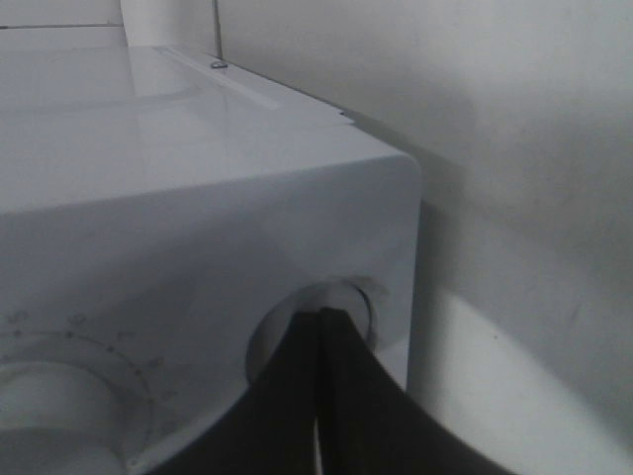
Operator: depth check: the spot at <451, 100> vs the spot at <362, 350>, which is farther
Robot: the spot at <451, 100>
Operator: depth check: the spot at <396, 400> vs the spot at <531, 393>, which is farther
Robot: the spot at <531, 393>
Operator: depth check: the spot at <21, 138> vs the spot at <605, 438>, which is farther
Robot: the spot at <21, 138>
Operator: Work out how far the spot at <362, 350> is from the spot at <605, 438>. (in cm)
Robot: 4.9 centimeters
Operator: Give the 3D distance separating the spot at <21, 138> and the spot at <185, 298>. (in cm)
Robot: 6.1 centimeters
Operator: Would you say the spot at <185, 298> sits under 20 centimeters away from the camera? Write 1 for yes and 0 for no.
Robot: 1
